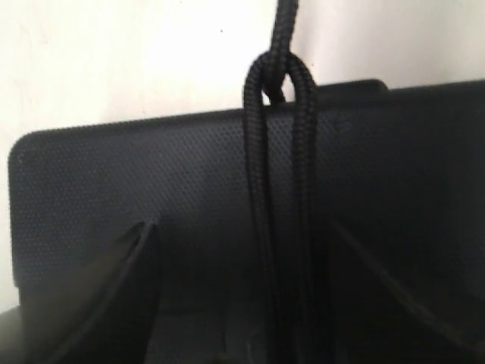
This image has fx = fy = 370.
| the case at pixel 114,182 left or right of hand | left |
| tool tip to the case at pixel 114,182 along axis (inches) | 0.8 |
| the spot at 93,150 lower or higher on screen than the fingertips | higher |
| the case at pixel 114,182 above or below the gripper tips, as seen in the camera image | above |
